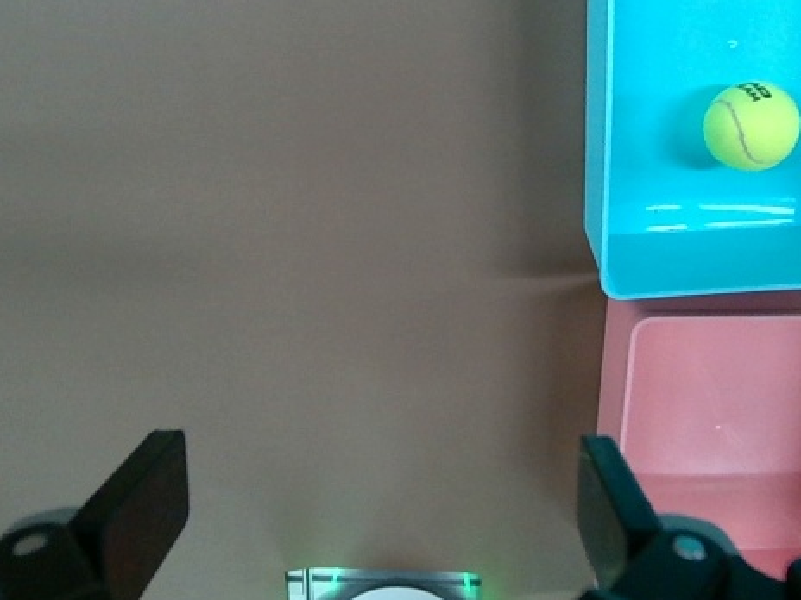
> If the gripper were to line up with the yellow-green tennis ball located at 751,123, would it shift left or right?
right
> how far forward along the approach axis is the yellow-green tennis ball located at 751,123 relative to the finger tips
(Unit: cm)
~31.3 cm
